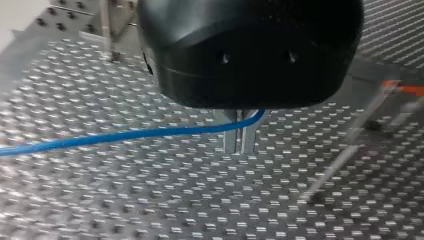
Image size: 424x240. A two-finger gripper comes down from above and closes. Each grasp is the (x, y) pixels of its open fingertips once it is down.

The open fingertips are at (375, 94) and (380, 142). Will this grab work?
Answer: Yes

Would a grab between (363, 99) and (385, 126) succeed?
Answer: Yes

